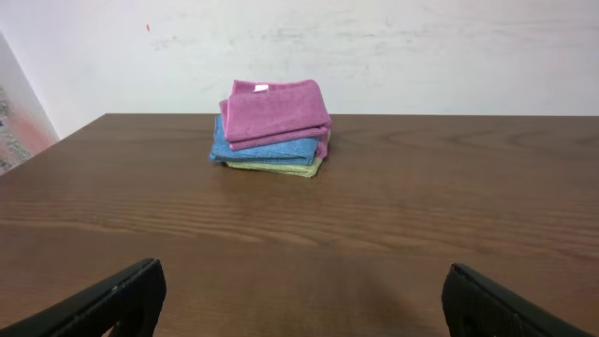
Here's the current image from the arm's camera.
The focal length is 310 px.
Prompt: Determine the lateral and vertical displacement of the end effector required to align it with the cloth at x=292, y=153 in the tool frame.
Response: left by 12mm, down by 88mm

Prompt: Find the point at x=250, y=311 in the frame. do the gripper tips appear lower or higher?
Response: higher

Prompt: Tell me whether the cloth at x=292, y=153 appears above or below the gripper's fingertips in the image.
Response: above

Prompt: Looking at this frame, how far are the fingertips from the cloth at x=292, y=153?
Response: 319mm

